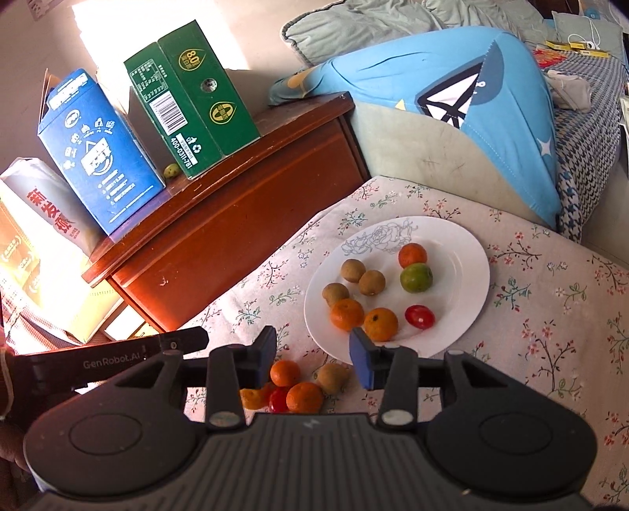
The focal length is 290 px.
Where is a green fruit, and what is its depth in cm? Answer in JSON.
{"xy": [416, 277], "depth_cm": 26.6}
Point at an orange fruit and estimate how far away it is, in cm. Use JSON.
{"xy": [304, 398], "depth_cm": 23.3}
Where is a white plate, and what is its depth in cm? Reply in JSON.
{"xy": [457, 260], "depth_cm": 28.0}
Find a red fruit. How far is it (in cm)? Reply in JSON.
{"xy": [278, 405], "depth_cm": 24.6}
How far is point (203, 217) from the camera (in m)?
0.395
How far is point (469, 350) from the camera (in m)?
0.217
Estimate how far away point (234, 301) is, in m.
0.416
